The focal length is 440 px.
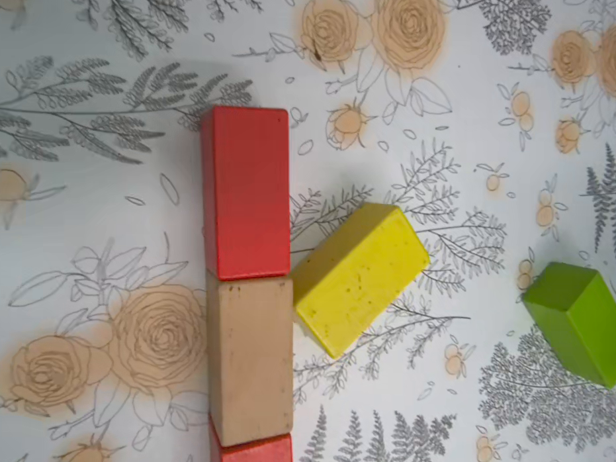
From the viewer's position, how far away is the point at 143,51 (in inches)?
6.71

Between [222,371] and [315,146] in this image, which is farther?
[315,146]

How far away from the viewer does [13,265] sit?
161 mm

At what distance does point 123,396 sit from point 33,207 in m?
0.078

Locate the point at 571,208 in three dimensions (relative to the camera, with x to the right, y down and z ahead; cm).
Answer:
(15.4, -1.2, 26.3)

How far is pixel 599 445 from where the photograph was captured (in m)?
0.294

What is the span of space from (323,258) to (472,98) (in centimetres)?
11.4

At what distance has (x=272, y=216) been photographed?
0.166 meters

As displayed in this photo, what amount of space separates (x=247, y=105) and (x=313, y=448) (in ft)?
0.502

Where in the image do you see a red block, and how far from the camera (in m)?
(246, 191), 0.161 m

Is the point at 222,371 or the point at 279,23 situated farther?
the point at 279,23

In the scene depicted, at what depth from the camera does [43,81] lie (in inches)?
6.27

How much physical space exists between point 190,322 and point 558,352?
21.5cm

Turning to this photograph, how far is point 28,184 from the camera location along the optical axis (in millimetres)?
161

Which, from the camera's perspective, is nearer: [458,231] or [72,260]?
[72,260]

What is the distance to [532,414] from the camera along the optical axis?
269 mm

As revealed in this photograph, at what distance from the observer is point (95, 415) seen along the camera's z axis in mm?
177

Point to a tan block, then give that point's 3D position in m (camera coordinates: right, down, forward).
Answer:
[251, 359], at (-0.022, 0.045, 0.167)

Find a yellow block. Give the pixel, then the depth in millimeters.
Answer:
(360, 277), 181 millimeters

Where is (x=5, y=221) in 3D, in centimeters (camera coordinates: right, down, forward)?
(-10.9, -0.3, 15.9)
